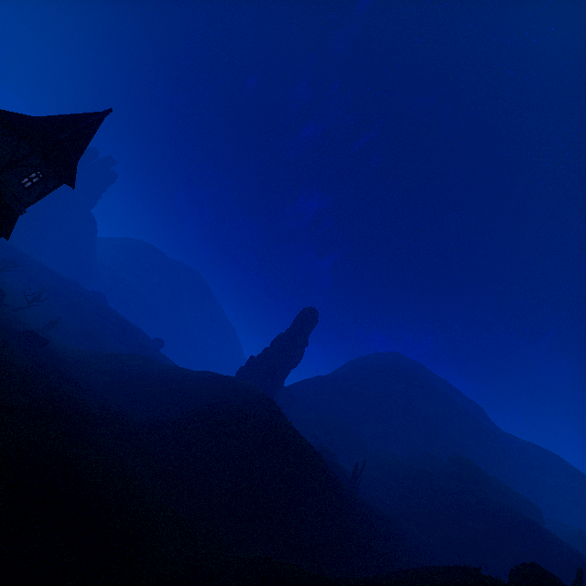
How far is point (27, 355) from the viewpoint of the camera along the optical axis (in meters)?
35.0

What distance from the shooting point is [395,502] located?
164ft

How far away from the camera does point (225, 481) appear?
2930 cm

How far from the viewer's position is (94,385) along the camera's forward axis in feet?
149

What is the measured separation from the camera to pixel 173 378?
56031 millimetres

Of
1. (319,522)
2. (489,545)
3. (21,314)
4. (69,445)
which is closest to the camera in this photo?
(69,445)

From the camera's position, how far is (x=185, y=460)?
3109 cm

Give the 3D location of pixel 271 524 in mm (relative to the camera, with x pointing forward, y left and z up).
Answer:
(26734, 1963, -21095)

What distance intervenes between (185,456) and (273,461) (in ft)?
31.1

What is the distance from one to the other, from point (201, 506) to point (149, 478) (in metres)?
5.38

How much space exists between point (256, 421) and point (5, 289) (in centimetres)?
6346

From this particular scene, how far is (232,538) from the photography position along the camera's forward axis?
23156mm

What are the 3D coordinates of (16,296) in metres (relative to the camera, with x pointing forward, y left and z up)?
(66.00, 62.18, -0.72)

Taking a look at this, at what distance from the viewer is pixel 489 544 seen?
41.0m

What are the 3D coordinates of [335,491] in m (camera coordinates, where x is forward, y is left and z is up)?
(35.25, -5.12, -23.85)

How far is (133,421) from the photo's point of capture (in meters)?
38.0

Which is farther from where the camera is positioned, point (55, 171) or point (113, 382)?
point (113, 382)

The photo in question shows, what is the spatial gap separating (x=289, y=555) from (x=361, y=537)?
11154mm

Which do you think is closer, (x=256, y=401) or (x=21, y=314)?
(x=256, y=401)

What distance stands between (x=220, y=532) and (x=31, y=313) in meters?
67.6

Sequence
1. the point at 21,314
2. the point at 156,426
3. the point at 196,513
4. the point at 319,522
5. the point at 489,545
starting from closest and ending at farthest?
the point at 196,513 < the point at 319,522 < the point at 156,426 < the point at 489,545 < the point at 21,314

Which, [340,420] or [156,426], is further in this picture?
[340,420]

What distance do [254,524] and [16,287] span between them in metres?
83.1
